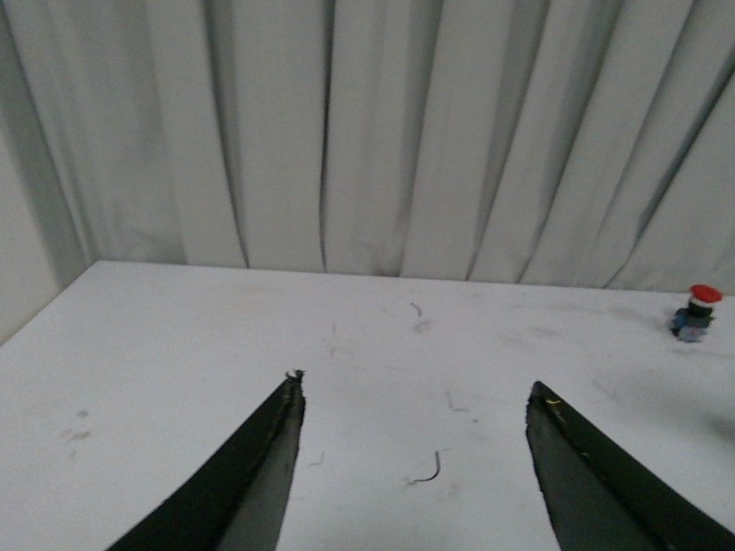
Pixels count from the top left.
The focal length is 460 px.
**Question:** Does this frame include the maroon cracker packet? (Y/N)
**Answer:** N.

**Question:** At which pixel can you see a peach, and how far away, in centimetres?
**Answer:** I'd need a view that shows the peach, and this one doesn't.

